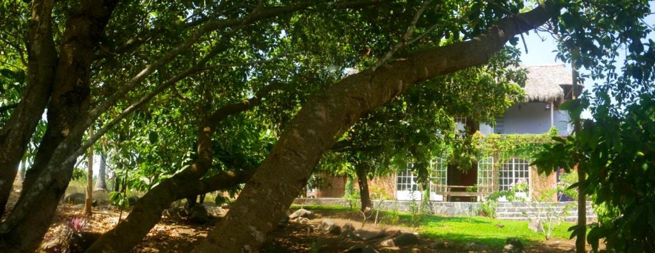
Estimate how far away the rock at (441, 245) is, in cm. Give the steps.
Edge pixels: (429, 245), (450, 245)
Physical size ≈ 32.7 cm
Size in the image = 450 − 429 = 21 px
Focal length ≈ 550 px
Depth = focal length × physical size / size in the image = 550 × 32.7 / 21 = 856.4 cm
